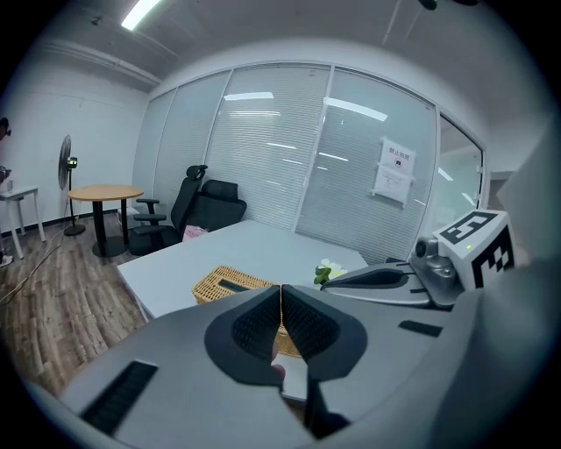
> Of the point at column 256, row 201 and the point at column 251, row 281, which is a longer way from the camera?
The point at column 256, row 201.
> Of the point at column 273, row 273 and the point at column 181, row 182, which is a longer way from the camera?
The point at column 181, row 182.
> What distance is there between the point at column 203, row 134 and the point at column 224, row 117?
About 300 millimetres.
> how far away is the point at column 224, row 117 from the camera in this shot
About 1082 millimetres.
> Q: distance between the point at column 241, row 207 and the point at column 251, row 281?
About 881 millimetres.
